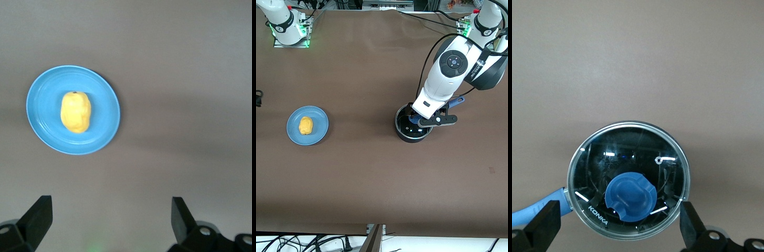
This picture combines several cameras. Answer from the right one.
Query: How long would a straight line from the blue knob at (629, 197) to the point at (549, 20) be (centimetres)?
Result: 30.9 centimeters
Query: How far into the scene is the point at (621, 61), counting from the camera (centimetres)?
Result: 34.9 centimeters
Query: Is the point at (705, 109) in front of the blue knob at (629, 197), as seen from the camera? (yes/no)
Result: no
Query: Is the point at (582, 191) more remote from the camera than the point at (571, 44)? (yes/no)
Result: no
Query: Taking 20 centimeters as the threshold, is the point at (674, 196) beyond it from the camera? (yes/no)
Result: yes
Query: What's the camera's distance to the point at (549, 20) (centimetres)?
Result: 33.4 centimeters
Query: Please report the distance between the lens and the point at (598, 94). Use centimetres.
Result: 35.2 centimeters
